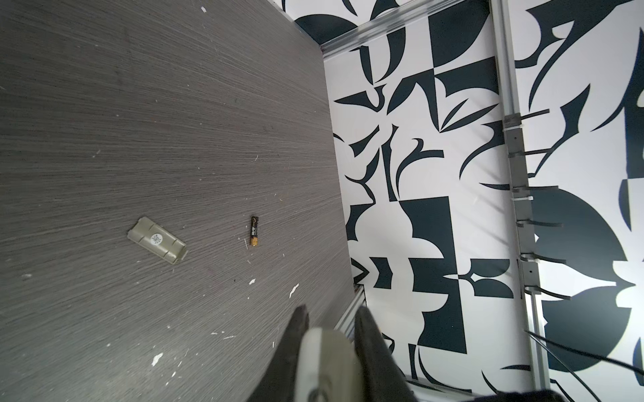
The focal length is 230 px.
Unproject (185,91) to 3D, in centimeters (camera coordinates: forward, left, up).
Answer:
(29.3, 18.8, 12.2)

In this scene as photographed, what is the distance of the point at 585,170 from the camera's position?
49.5 centimetres

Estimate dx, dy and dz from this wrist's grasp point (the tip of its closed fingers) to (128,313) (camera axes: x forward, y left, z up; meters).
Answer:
(0.126, 0.196, -0.060)

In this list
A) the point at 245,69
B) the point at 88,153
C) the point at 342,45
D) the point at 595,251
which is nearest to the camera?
the point at 88,153

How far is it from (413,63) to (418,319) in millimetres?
703

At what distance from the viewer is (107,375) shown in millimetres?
203

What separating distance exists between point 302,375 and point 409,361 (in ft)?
2.737

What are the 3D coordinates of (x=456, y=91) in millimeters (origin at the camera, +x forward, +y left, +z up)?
(588, -329, 245)

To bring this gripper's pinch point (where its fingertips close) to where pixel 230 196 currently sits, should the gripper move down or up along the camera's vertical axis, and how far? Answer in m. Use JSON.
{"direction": "up", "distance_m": 0.044}

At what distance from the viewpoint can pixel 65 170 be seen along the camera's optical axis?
0.193 meters

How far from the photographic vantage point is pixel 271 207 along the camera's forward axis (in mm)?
411

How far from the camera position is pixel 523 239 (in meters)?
0.529

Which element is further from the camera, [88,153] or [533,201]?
[533,201]

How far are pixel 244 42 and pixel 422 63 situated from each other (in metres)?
0.469

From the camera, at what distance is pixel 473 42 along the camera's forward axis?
0.562m

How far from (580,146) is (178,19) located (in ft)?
2.576

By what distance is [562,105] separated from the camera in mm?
501

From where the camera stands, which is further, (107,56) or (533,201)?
(533,201)

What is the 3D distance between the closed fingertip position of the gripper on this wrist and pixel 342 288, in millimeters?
578

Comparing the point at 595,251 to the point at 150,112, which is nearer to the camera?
the point at 150,112

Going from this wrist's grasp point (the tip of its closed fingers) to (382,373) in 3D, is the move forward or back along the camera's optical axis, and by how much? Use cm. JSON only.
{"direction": "back", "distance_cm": 3.3}

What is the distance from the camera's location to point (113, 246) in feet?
0.704

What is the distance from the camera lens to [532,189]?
1.642 feet

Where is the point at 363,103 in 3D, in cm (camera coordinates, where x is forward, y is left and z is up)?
(69.9, -10.4, 25.7)

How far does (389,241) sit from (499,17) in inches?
23.12

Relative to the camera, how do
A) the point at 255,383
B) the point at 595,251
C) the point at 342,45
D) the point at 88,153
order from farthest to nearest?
the point at 342,45 > the point at 595,251 > the point at 255,383 > the point at 88,153

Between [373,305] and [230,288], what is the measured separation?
56.5 centimetres
